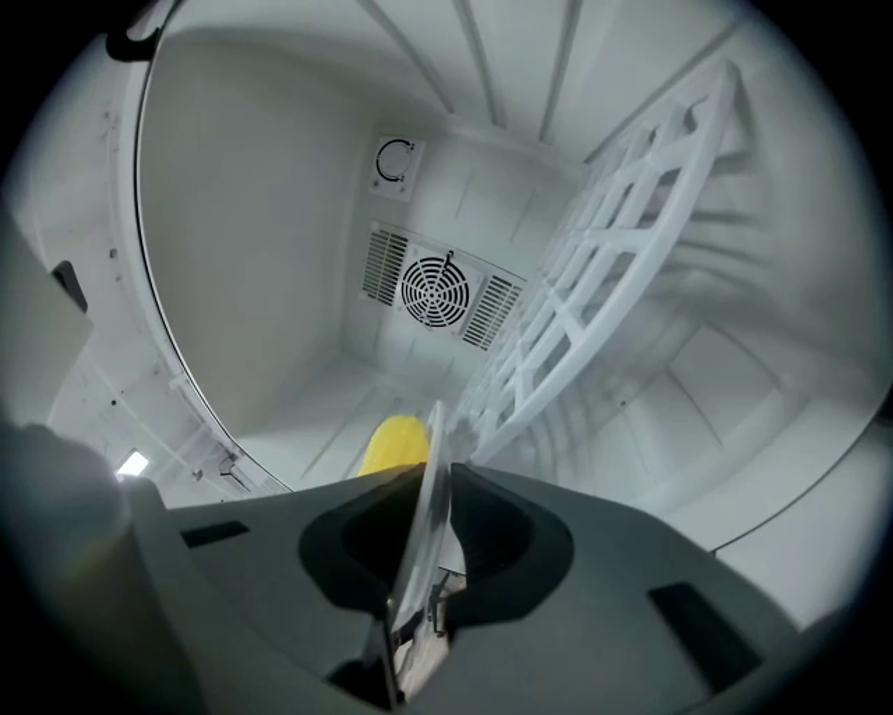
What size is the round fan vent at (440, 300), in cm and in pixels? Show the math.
Actual size: about 8.3 cm
Endpoints: (420, 260), (452, 324)
Size in the image = sqrt((452 - 420)^2 + (324 - 260)^2) = 72 px
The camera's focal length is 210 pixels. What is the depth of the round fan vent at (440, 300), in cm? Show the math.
Depth = focal length * actual size / size in the image = 210 * 8.3 / 72 = 24.2 cm
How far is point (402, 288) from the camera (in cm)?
24.8
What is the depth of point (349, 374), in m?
0.322
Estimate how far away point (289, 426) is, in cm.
23.2
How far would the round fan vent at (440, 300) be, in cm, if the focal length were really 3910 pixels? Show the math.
Depth = focal length * actual size / size in the image = 3910 * 8.3 / 72 = 450.7 cm
